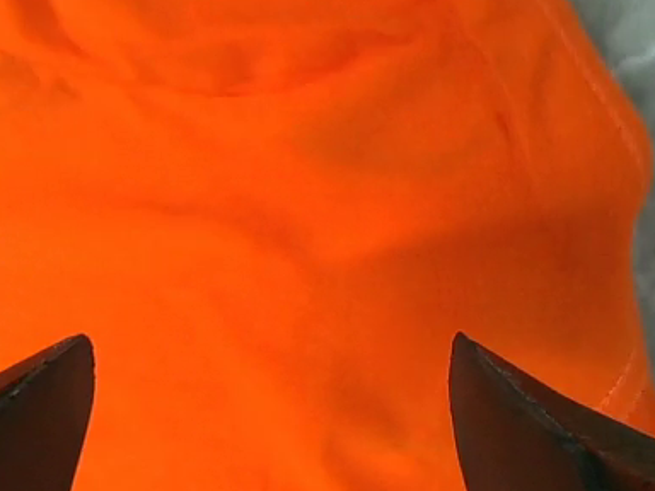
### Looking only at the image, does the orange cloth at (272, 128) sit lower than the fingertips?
No.

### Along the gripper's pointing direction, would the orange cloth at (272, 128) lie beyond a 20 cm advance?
No.

